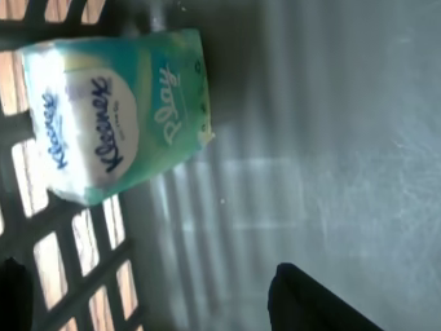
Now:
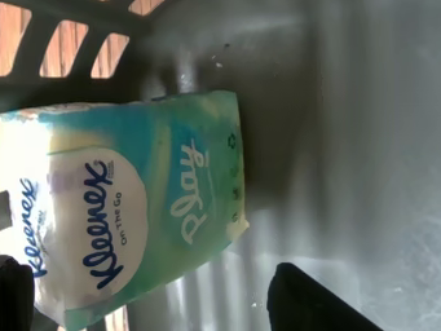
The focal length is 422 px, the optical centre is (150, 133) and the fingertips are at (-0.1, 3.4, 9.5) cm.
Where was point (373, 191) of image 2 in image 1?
[307, 101]
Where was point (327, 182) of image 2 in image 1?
[273, 98]
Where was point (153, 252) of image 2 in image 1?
[144, 148]
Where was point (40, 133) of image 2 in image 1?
[56, 57]
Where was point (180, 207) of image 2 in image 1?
[161, 115]
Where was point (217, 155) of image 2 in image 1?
[187, 78]
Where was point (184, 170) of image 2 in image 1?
[162, 86]
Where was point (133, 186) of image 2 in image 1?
[127, 97]
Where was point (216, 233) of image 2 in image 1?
[190, 138]
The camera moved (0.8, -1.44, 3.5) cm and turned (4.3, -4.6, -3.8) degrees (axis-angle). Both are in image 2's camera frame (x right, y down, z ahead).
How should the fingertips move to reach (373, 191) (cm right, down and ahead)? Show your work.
Same point in image 1: (307, 101)
Lens distortion: small
With the camera's turn undone = (307, 101) rotated by (-4.3, 4.6, 3.8) degrees = (347, 144)
Parallax in y = 144 - 191 = -47 px
Pixels from centre = 144 - 133 = 11 px
Depth = (focal length * move down - pixels from centre * move ahead) / parallax = (422 * (-1.44) - 11 * 3.5) / (-47) = (-607.68 - 38.5) / (-47) = -646.18 / (-47) = 13.7 cm
Right of the camera = (x - centre x) * depth / focal length = (373 - 150) * 13.7 / 422 = 7.2 cm
Down from the camera = (y - centre y) * depth / focal length = (191 - 133) * 13.7 / 422 = 1.9 cm
Offset = (right, down, depth) - fingertips = (7.2, 1.9, 13.7) - (-0.1, 3.4, 9.5) = (7.3, -1.5, 4.2) cm
Would the fingertips close on that exact spot? no
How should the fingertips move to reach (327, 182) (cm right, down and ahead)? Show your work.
Same point in image 1: (273, 98)
Lens distortion: small
With the camera's turn undone = (273, 98) rotated by (-4.3, 4.6, 3.8) degrees = (311, 139)
Parallax in y = 139 - 182 = -43 px
Pixels from centre = 139 - 133 = 6 px
Depth = (focal length * move down - pixels from centre * move ahead) / parallax = (422 * (-1.44) - 6 * 3.5) / (-43) = (-607.68 - 21) / (-43) = -628.68 / (-43) = 14.6 cm
Right of the camera = (x - centre x) * depth / focal length = (327 - 150) * 14.6 / 422 = 6.1 cm
Down from the camera = (y - centre y) * depth / focal length = (182 - 133) * 14.6 / 422 = 1.7 cm
Offset = (right, down, depth) - fingertips = (6.1, 1.7, 14.6) - (-0.1, 3.4, 9.5) = (6.2, -1.7, 5.1) cm
Would the fingertips close on that exact spot? no
